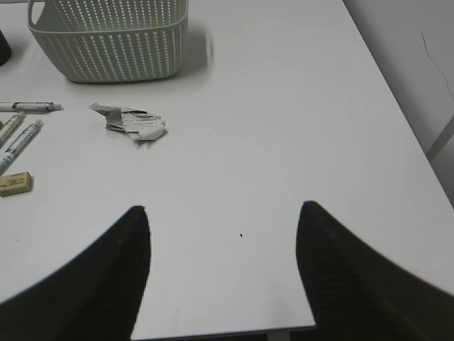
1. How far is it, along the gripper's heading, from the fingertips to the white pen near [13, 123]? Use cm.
33.5 cm
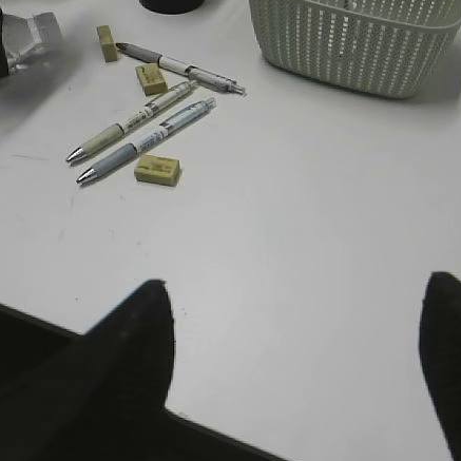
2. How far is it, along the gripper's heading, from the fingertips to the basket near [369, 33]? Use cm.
37.4 cm
